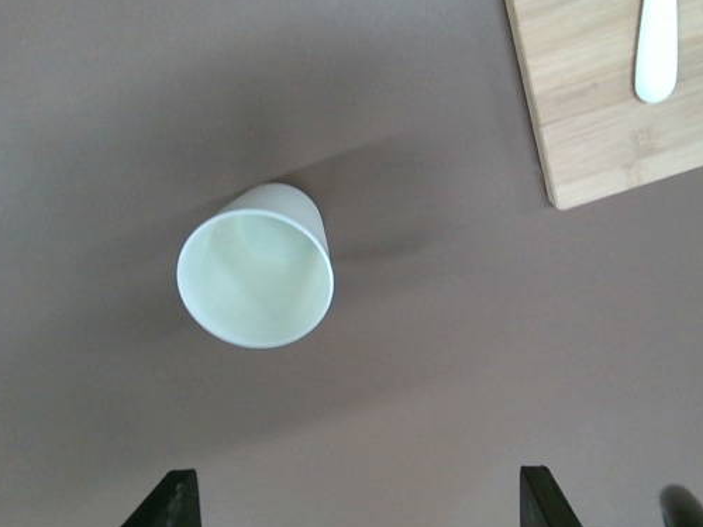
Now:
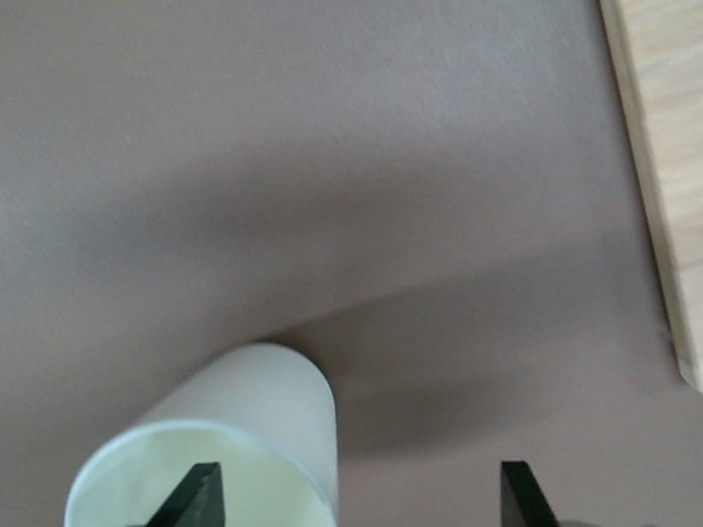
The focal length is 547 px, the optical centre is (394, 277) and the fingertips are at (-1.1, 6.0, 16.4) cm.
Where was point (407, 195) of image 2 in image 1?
[366, 74]
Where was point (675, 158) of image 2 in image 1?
[538, 51]
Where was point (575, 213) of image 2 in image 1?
[478, 88]
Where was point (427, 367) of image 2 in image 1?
[386, 198]
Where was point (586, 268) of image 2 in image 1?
[486, 125]
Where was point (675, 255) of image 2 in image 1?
[539, 117]
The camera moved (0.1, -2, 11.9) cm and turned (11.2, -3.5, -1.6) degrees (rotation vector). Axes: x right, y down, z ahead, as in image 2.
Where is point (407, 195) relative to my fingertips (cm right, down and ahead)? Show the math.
Same point in image 1: (366, 74)
Lens distortion: small
With the camera's turn undone = (366, 74) rotated by (-11.2, 3.5, 1.6) degrees = (404, 189)
Parallax in y = 189 − 195 = -6 px, too small to triangulate
Estimated depth ≈ 20.8 cm
Right of the camera = (x − centre x) × depth / focal length = (407 − 394) × 20.8 / 547 = 0.5 cm
Down from the camera = (y − centre y) × depth / focal length = (195 − 277) × 20.8 / 547 = -3.1 cm
From the fingertips = (right, down, depth) − fingertips = (0.5, -3.1, 20.8) − (-1.1, 6.0, 16.4) = (1.6, -9.1, 4.4) cm
Would closing now pinch that exact spot? no
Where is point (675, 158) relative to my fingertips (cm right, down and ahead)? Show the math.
Same point in image 1: (538, 51)
Lens distortion: small
With the camera's turn undone = (538, 51) rotated by (-11.2, 3.5, 1.6) degrees = (570, 170)
Parallax in x = 570 − 675 = -105 px
Pixels from centre = 570 − 394 = 176 px
Depth = (focal length × move right − pixels from centre × move ahead) / parallax = (547 × 0.1 − 176 × 11.9) / (-105) = (54.7 − 2094.4) / (-105) = -2039.7 / (-105) = 19.4 cm
Right of the camera = (x − centre x) × depth / focal length = (675 − 394) × 19.4 / 547 = 10.0 cm
Down from the camera = (y − centre y) × depth / focal length = (158 − 277) × 19.4 / 547 = -4.2 cm
From the fingertips = (right, down, depth) − fingertips = (10.0, -4.2, 19.4) − (-1.1, 6.0, 16.4) = (11.1, -10.2, 3.0) cm
Would closing now pinch that exact spot? no
